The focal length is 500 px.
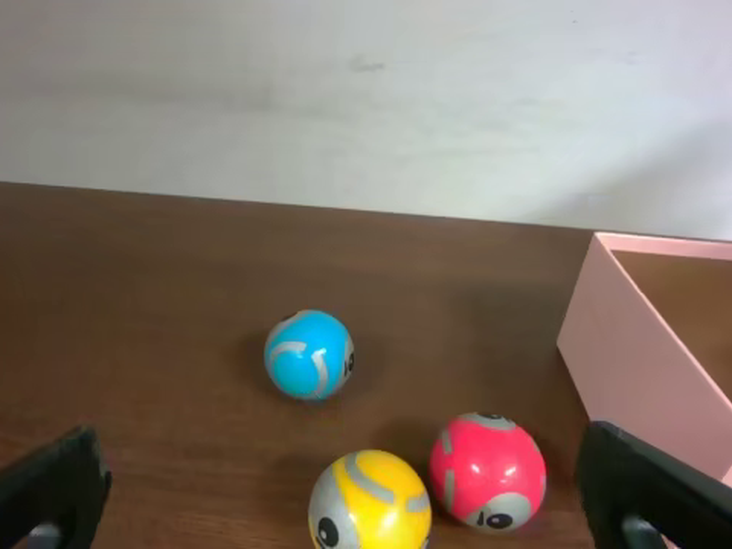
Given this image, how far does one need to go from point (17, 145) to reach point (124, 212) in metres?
0.193

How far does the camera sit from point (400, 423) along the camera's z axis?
33.1cm

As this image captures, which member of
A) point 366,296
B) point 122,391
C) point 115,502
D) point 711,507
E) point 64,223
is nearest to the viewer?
point 711,507

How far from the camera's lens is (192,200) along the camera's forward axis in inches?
25.03

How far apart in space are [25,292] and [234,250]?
196mm

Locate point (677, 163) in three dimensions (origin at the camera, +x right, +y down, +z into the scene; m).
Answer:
(0.363, -0.129, 0.587)

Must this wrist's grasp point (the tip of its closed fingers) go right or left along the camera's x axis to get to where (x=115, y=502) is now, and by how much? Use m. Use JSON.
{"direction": "left", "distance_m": 0.134}

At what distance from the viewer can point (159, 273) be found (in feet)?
1.563

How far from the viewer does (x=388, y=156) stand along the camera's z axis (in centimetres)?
60.7

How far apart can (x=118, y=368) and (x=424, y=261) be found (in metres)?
0.313

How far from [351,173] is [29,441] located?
1.444 feet

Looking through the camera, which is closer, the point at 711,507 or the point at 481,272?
the point at 711,507

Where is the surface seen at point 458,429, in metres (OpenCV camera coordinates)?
(0.049, 0.083, 0.267)

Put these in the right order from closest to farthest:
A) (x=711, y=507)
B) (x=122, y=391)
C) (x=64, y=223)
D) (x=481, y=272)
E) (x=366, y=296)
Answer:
(x=711, y=507) < (x=122, y=391) < (x=366, y=296) < (x=481, y=272) < (x=64, y=223)

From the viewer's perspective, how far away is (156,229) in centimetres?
55.9

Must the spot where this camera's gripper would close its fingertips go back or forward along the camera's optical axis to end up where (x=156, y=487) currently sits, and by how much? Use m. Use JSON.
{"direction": "forward", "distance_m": 0.181}

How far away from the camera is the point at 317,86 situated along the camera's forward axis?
1.878 ft

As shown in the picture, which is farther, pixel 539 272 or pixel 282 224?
pixel 282 224

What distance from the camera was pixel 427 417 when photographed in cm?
33.9

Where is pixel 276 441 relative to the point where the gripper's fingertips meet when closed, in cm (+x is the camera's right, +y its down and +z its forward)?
(-5.2, 7.2, 21.6)

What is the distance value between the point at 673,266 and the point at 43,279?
532 millimetres

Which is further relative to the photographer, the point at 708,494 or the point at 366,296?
the point at 366,296

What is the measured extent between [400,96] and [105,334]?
0.400 metres

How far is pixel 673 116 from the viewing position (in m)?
0.563

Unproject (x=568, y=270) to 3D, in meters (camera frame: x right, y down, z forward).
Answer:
(0.215, -0.004, 0.536)

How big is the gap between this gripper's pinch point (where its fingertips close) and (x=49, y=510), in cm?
4.9

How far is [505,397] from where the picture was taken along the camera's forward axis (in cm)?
36.1
